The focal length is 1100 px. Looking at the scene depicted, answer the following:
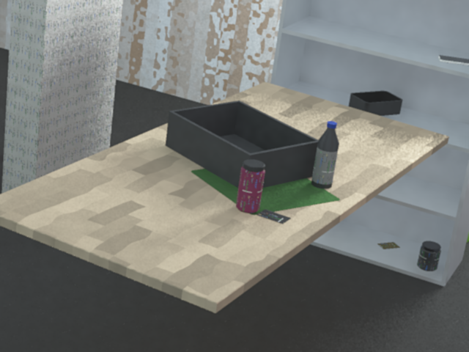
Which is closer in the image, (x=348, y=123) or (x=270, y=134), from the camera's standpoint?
(x=270, y=134)

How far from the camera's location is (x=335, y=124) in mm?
3368

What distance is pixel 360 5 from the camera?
4607 mm

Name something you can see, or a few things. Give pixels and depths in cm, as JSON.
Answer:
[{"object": "bottle", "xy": [326, 158], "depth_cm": 338.7}]

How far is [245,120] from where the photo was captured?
371.3cm

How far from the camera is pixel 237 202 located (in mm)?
3186

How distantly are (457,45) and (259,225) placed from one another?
1736 millimetres

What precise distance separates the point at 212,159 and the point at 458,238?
148.5 cm

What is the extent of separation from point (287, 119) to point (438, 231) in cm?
112.8

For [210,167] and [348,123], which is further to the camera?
[348,123]

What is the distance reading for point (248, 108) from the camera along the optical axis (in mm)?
3695

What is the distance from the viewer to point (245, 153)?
10.803 ft

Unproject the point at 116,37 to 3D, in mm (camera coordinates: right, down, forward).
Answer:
(-516, -602, 4807)

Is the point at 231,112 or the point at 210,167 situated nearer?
the point at 210,167

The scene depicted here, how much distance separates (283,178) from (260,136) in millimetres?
296

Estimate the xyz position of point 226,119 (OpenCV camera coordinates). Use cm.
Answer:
(-2.8, -18.9, 371.7)

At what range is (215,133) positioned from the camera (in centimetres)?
370.9

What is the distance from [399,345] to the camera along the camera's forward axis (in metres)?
4.009
